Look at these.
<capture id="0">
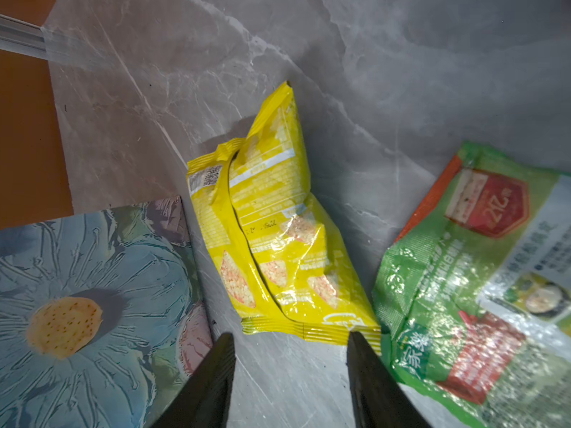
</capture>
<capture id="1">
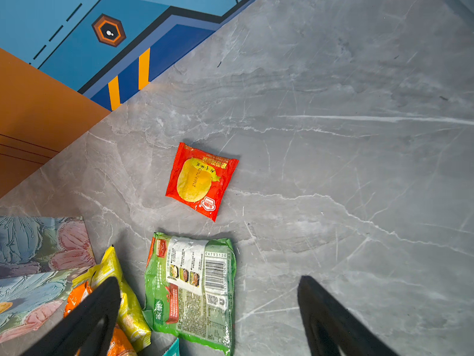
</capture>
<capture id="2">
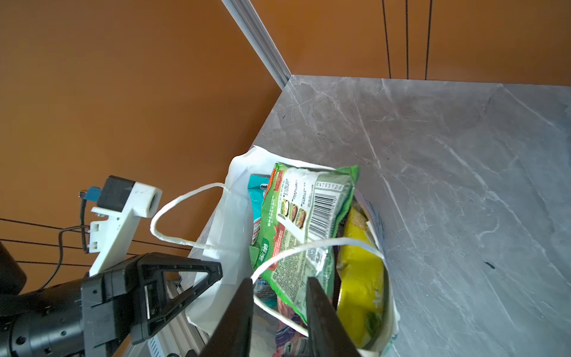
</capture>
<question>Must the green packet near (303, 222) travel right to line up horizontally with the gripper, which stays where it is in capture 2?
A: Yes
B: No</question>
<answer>B</answer>
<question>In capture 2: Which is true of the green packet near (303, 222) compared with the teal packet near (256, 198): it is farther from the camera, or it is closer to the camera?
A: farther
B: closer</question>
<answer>B</answer>
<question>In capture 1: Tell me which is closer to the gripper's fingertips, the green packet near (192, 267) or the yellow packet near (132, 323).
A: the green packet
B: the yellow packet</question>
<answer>A</answer>
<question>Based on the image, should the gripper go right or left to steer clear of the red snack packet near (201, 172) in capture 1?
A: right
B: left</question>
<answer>A</answer>
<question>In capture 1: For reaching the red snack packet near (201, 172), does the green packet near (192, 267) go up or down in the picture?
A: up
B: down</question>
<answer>A</answer>
